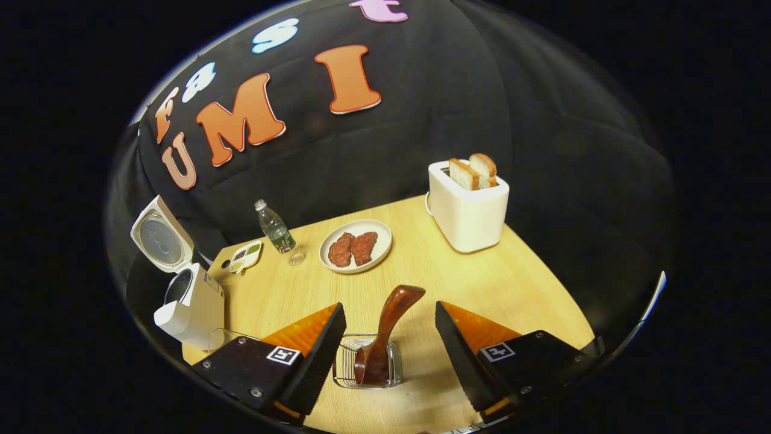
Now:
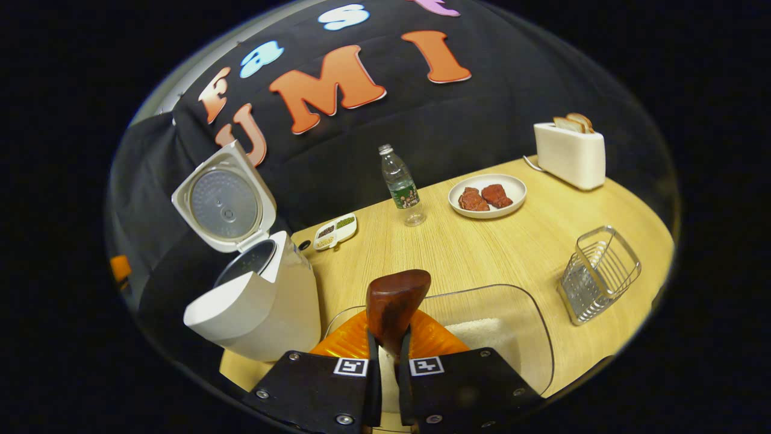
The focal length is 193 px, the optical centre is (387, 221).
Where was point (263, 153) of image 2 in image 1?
[194, 179]
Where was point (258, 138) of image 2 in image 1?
[189, 165]
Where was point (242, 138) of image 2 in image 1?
[179, 163]
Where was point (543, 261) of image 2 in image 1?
[362, 329]
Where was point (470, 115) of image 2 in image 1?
[371, 148]
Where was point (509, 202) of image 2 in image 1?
[368, 259]
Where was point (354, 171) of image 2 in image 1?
hidden
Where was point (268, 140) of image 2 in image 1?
[197, 168]
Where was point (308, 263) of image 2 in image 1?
[217, 287]
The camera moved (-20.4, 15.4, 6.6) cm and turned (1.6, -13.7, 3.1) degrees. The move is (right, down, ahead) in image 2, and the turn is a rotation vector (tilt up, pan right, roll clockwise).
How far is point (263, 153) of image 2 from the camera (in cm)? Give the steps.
In image 1: (194, 179)
Lens distortion: too large to triangulate
Depth ≈ 59.7 cm
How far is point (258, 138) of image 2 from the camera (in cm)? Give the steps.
In image 1: (189, 165)
Lens distortion: too large to triangulate
Depth ≈ 55.4 cm
